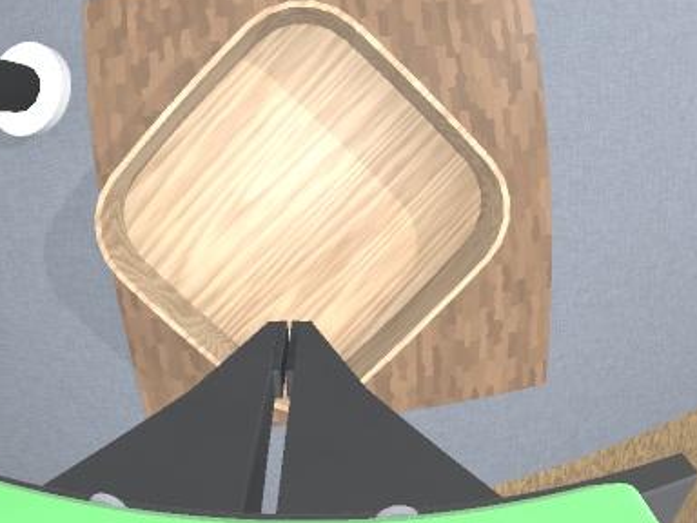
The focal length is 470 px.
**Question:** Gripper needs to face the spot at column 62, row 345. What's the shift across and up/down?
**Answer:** It needs 10 inches to the left and 7 inches down.

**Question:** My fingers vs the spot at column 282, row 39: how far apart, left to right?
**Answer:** Close to 1 inch to the left.

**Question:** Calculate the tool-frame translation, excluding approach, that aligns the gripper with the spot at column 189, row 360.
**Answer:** Approximately 5 inches to the left and 7 inches down.

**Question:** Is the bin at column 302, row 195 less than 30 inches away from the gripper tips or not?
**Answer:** yep

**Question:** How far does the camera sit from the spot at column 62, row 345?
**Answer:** Its depth is about 17 inches.

